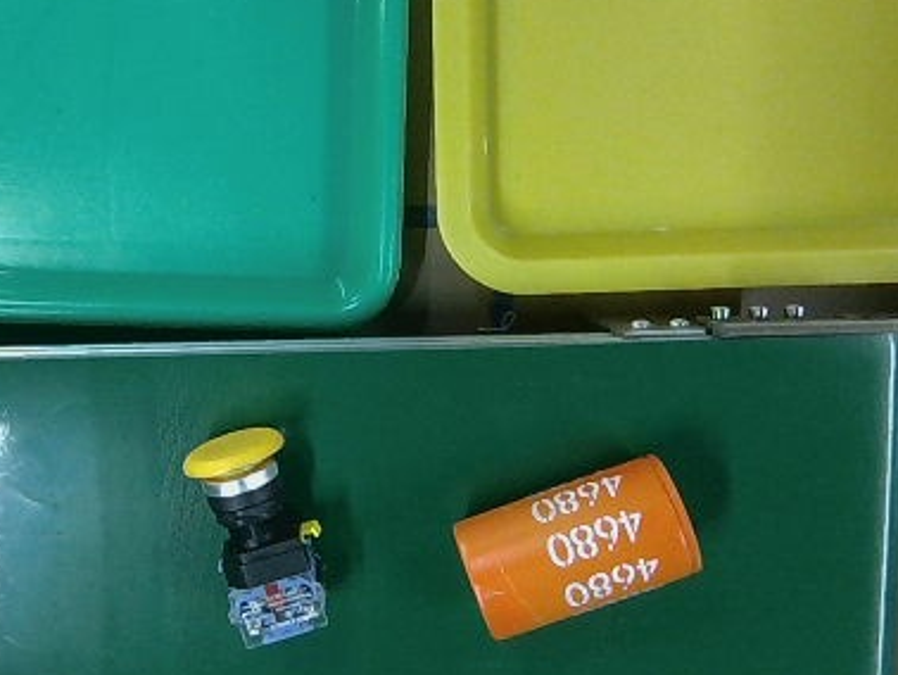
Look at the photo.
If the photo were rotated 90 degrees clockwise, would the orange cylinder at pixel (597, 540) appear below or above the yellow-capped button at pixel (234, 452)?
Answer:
below
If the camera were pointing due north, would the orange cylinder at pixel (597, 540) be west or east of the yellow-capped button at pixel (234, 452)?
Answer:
east
